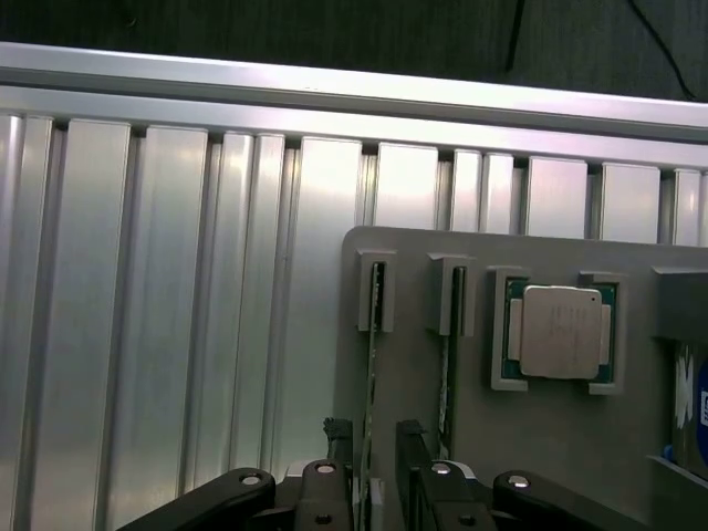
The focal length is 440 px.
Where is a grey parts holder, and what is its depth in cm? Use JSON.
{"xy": [573, 431], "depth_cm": 21.5}
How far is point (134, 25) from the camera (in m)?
1.055
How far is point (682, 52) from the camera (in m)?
1.134
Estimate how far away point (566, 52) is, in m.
1.114
